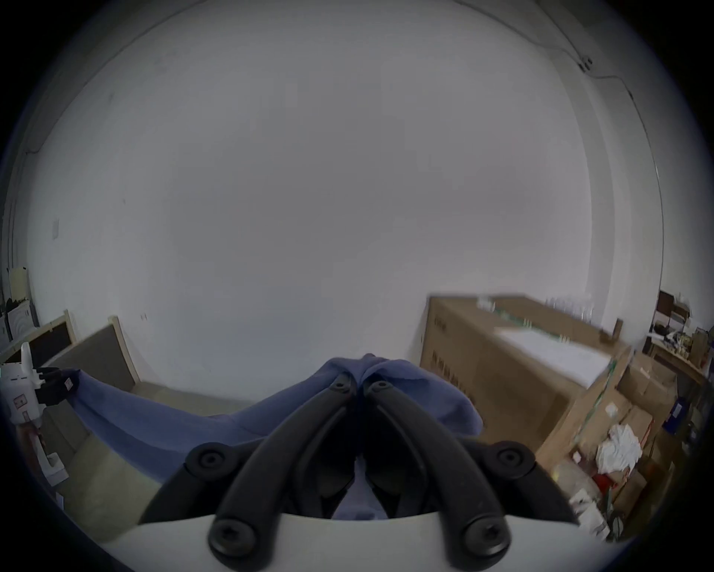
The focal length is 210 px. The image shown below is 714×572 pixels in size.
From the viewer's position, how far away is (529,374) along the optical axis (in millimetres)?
293

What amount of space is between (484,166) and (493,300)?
21.58 inches

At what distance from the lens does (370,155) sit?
0.616 m

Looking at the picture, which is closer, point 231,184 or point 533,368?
point 533,368

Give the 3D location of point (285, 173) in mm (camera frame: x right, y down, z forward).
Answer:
(-233, -367, 601)

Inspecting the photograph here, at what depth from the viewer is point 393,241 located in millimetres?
691

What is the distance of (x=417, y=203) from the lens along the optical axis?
26.32 inches

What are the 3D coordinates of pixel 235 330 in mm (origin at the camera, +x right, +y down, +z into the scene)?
(-455, 164, 699)

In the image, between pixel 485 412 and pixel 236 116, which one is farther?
pixel 236 116

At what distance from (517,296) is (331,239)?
0.860 metres

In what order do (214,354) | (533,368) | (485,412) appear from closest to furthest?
(533,368) < (485,412) < (214,354)

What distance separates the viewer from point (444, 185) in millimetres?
661

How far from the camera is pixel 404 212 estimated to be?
671 mm

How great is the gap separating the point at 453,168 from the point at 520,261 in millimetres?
510

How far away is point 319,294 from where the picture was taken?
2.317 feet

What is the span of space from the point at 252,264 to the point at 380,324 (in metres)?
0.500

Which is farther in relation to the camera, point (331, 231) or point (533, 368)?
point (331, 231)

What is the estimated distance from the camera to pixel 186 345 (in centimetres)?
68.8

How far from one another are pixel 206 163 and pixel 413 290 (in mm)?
896

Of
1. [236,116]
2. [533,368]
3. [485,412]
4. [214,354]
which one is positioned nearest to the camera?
[533,368]

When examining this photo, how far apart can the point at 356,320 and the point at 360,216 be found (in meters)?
0.357

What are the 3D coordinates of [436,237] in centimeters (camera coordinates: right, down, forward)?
(28.0, -17.4, 70.2)

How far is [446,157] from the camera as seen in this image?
0.638 m
